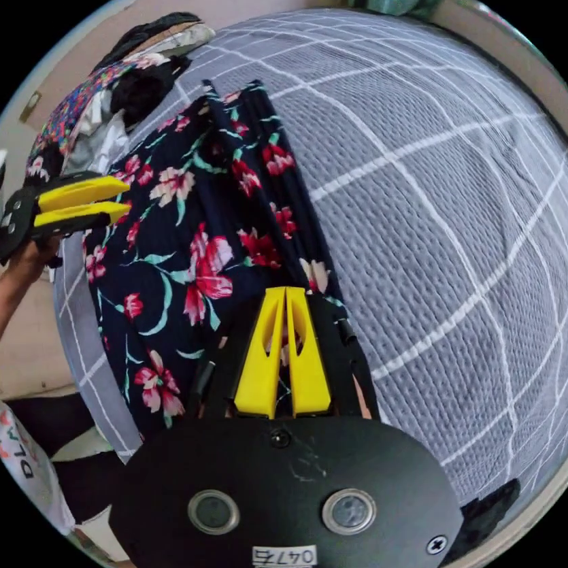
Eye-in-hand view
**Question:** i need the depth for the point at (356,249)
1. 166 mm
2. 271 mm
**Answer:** 1

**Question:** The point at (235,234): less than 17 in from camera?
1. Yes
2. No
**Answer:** 1

